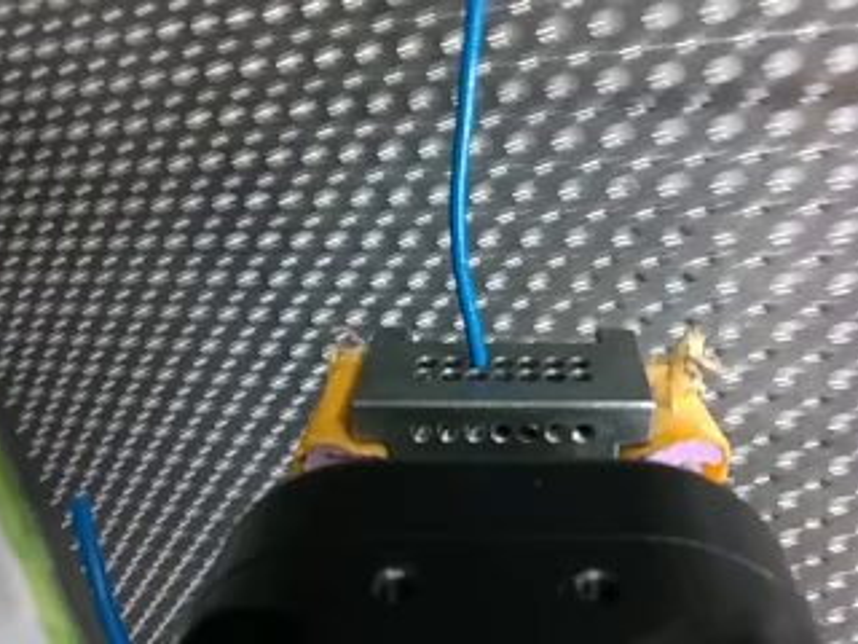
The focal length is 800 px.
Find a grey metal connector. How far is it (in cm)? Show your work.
Pixel: (497, 382)
Opposite edges: (349, 395), (650, 395)
Size in the image = 650 − 349 = 301 px
True size ≈ 4.3 cm
Distance from the camera = focal length × true size ÷ size in the image = 800 × 4.3 ÷ 301 = 11.4 cm
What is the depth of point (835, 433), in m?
0.327
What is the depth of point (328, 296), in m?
0.398
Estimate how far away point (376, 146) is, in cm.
35.0
